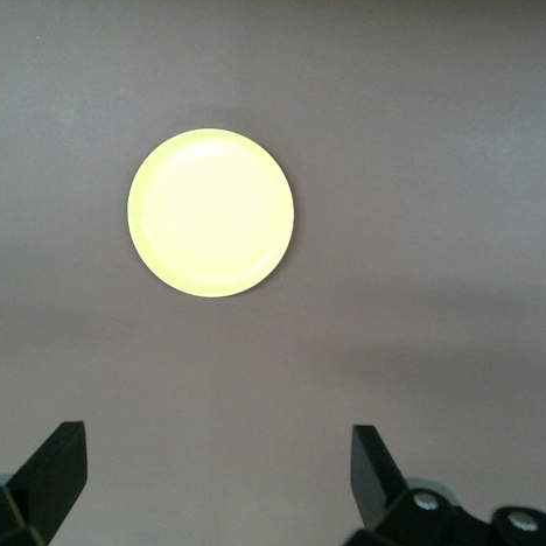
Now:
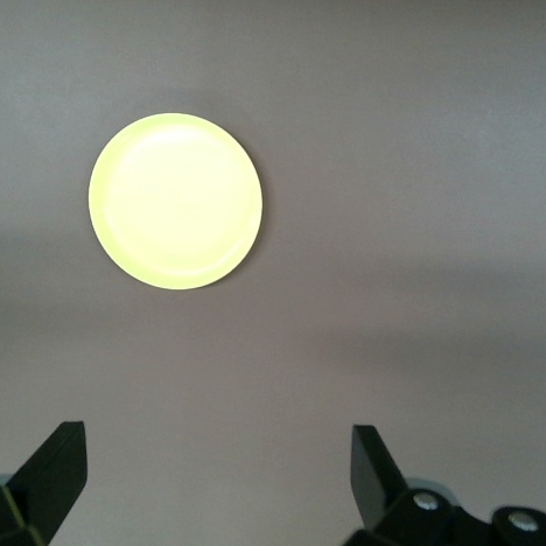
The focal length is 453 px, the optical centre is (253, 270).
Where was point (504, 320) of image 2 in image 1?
[526, 332]
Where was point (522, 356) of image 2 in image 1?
[543, 368]
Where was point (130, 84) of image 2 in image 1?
[169, 101]
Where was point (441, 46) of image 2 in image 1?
[466, 69]
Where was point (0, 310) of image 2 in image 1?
[36, 315]
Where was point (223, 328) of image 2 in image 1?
[252, 335]
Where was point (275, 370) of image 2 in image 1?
[302, 377]
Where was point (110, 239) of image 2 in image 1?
[145, 248]
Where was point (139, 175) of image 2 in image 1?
[175, 187]
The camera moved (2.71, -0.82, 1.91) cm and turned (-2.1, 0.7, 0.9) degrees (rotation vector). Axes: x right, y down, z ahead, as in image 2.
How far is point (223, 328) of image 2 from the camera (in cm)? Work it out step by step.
Same point in image 1: (252, 335)
Lens distortion: small
Without the rotation = (252, 335) rotated by (2.1, -0.7, -0.9) degrees = (247, 318)
Parallax in x = 247 - 223 = 24 px
Pixels from centre = 247 - 253 = -6 px
Depth = (focal length * move right - pixels from centre * move ahead) / parallax = (453 * 2.71 - (-6) * 1.91) / 24 = (1227.63 - (-11.46)) / 24 = 1239.09 / 24 = 51.6 cm
